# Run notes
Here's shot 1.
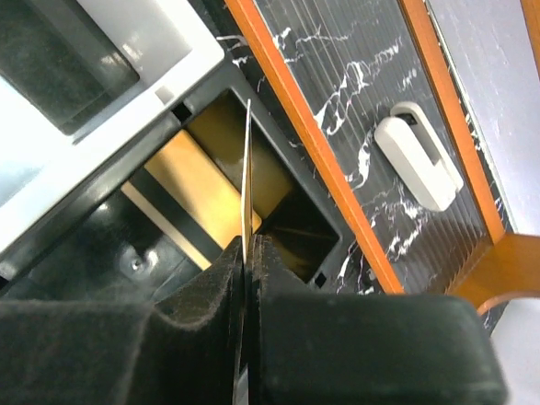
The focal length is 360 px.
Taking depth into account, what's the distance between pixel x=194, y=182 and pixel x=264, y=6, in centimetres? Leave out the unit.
13.8
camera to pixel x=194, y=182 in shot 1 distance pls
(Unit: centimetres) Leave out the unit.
23.1
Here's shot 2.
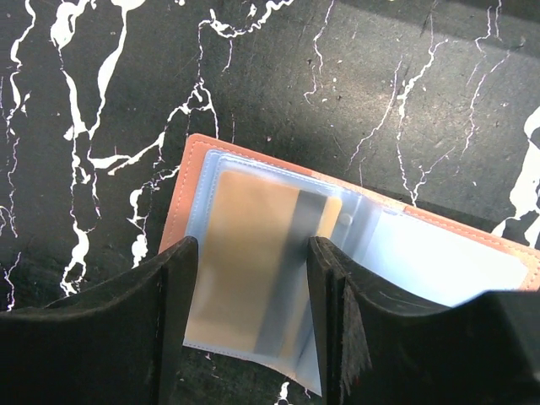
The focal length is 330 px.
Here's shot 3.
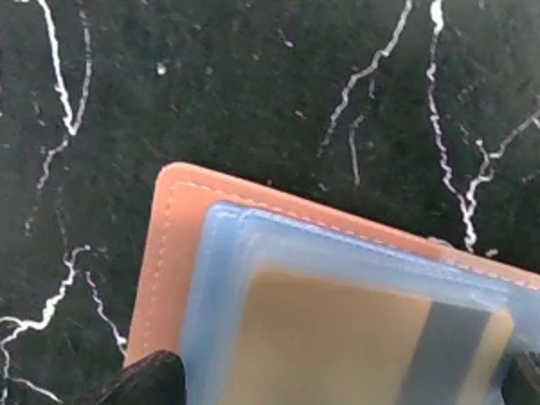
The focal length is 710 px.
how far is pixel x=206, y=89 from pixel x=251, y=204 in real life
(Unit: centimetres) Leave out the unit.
2.5
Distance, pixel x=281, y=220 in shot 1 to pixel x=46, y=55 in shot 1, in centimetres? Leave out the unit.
16.1
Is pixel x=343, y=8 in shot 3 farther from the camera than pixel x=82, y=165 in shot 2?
nope
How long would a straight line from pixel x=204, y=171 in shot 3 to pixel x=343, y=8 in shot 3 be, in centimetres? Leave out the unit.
4.5
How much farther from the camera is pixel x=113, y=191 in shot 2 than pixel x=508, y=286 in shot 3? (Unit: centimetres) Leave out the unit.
2.7
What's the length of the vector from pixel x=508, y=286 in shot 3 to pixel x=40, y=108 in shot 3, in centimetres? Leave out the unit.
10.9
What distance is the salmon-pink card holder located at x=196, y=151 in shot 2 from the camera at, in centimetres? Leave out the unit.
15.2
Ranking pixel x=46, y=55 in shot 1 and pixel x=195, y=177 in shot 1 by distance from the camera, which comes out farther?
pixel x=195, y=177 in shot 1
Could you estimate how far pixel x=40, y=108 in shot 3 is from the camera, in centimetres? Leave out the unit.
16.8
